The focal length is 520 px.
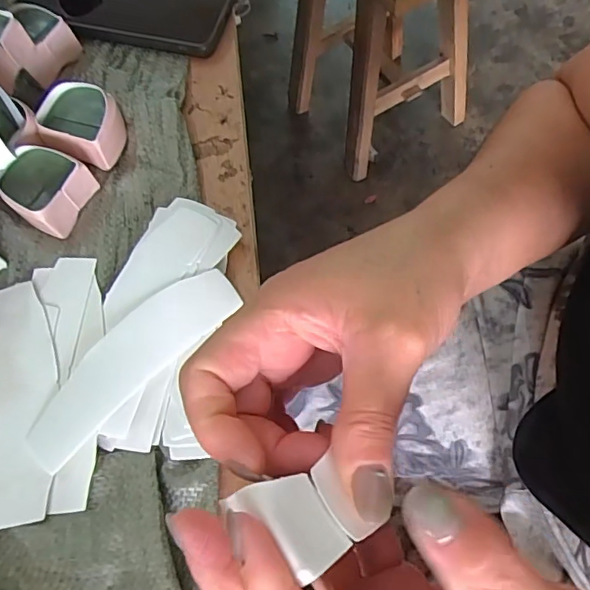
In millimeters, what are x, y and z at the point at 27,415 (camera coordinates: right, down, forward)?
(-145, 66, 281)

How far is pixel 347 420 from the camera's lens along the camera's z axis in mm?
176

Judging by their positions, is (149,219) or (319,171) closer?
(149,219)

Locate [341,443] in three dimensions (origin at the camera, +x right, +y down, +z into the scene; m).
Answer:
(0.016, 0.050, 0.175)

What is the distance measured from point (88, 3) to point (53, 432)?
14.68 inches

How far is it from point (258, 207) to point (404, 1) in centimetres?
47.1

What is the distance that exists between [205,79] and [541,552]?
0.415m

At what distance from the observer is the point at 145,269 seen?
0.294 m

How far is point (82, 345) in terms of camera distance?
292 mm

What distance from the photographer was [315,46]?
3.639 ft

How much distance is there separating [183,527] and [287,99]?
46.60 inches

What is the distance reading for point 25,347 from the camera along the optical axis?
0.297 meters

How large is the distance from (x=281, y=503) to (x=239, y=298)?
6.11 inches

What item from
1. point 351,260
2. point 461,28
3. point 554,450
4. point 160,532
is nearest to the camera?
point 351,260

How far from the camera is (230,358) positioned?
18.1cm

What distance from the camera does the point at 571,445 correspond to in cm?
31.8

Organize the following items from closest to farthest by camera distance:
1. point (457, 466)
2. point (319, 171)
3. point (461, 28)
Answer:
point (457, 466) < point (461, 28) < point (319, 171)

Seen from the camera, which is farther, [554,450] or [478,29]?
[478,29]

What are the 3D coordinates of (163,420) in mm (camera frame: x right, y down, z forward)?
(-70, 67, 277)

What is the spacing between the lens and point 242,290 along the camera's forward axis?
306mm

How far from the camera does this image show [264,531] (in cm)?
15.6

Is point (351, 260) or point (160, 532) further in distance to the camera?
point (160, 532)

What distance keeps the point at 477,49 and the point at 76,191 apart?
118.8 centimetres
